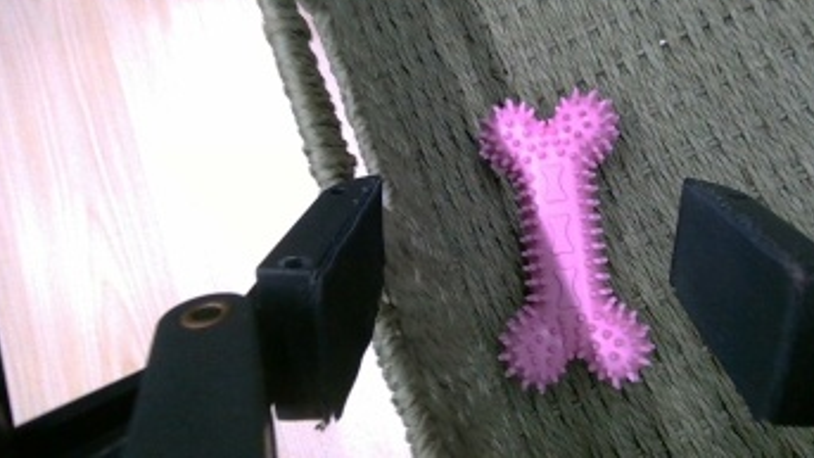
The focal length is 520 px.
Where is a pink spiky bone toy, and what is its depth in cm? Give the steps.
Position in the image: (563, 238)
Opposite edges: (541, 120), (579, 359)
Size in the image = sqrt((579 - 541)**2 + (359 - 120)**2) = 242 px
Actual size ~ 9.3 cm
Depth = focal length * actual size / size in the image = 520 * 9.3 / 242 = 20.0 cm
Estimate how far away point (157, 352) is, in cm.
5.8
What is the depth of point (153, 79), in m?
0.287
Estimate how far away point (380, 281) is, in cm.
9.5
